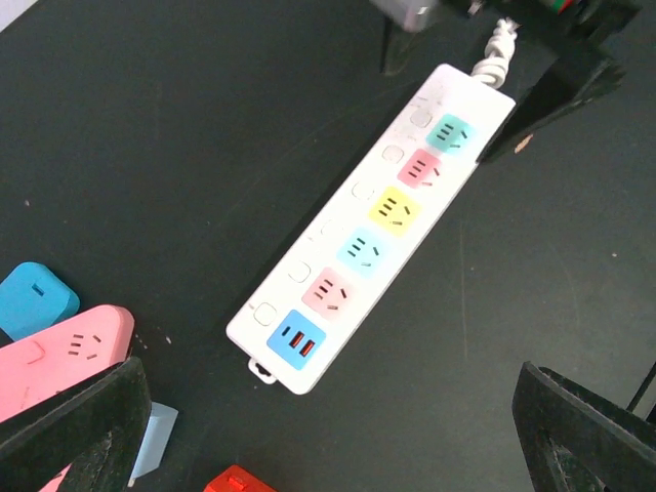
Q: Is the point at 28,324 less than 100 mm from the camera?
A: nope
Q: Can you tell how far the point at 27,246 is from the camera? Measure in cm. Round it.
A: 37 cm
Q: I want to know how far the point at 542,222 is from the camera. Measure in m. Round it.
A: 0.34 m
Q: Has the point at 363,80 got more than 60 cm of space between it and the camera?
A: nope
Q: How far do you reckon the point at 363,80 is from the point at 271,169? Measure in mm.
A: 128 mm
